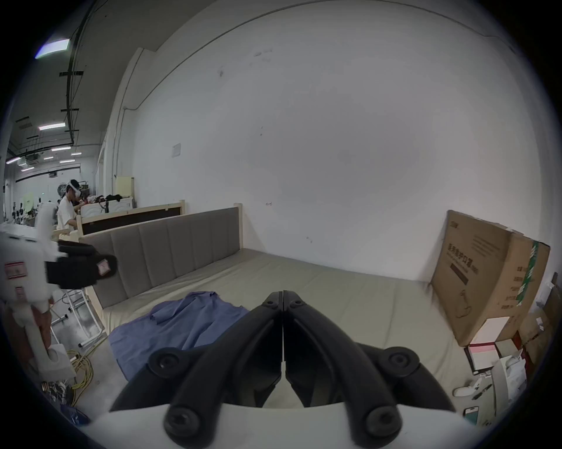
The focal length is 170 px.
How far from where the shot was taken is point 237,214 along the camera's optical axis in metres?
1.300

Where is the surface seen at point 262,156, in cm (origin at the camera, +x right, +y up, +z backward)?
(-14.0, 51.5, -118.5)

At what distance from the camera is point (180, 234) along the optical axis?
0.849 meters

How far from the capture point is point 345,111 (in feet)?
2.801

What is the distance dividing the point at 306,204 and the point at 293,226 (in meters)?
0.182

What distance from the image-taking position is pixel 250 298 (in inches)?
29.11

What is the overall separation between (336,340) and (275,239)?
3.986 ft

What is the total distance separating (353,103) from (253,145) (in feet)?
2.617

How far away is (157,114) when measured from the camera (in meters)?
1.917

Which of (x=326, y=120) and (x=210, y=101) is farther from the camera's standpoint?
(x=210, y=101)

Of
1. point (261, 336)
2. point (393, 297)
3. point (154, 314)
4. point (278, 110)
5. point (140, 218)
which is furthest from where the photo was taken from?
point (140, 218)

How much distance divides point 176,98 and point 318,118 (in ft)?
7.078

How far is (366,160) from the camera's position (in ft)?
2.859

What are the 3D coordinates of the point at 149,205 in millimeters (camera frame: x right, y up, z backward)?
(-2286, 335, -2301)

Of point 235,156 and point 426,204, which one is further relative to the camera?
point 235,156

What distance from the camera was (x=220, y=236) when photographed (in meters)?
1.154

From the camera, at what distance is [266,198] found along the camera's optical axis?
4.066 ft

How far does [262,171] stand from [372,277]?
1075 mm

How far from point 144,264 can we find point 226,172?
39.81 inches

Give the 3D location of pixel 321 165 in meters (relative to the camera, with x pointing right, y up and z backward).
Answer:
(0.262, 0.385, -1.004)

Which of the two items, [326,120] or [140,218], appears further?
[140,218]

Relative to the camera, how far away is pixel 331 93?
86.2 centimetres

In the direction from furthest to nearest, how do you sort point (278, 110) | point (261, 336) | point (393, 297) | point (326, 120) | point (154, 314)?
1. point (278, 110)
2. point (326, 120)
3. point (393, 297)
4. point (154, 314)
5. point (261, 336)
